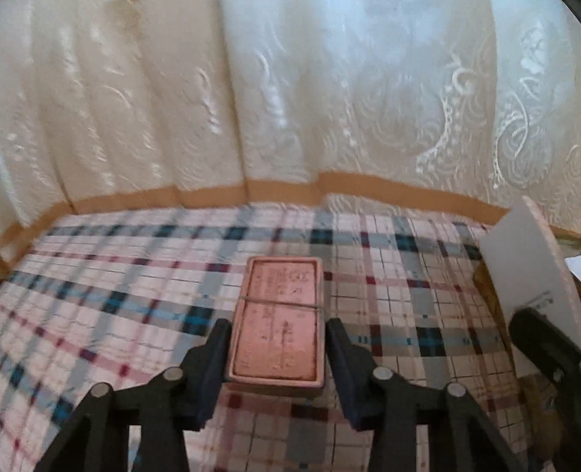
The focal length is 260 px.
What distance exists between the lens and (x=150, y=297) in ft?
0.597

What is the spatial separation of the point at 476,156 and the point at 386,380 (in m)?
0.268

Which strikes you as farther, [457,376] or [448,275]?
[448,275]

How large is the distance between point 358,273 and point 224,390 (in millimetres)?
135

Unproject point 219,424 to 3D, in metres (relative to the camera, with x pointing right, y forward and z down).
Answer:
(-0.038, 0.107, 0.101)

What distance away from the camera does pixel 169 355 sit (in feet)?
0.467

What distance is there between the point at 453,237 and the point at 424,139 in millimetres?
111

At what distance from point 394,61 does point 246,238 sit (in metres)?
0.232

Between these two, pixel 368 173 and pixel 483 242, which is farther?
pixel 368 173

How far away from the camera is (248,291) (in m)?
0.124

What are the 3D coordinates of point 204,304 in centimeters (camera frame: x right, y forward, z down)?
(-6.5, 17.9, 5.0)

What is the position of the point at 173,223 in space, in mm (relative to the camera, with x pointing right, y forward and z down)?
(-134, 273, -16)

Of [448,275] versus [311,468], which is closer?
[311,468]

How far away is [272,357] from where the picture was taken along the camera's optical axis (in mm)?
97

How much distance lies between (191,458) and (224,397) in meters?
0.043

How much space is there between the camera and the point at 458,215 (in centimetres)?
26.8

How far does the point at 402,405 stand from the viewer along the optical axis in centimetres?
5.8

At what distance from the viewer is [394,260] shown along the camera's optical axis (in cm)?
21.6

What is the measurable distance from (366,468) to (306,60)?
30.4cm

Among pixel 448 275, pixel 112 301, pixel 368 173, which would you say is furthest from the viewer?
pixel 368 173

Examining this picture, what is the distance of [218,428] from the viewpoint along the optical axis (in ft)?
0.344

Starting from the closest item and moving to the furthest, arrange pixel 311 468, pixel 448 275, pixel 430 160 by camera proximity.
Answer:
pixel 311 468 → pixel 448 275 → pixel 430 160

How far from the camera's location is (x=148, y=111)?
0.750 ft
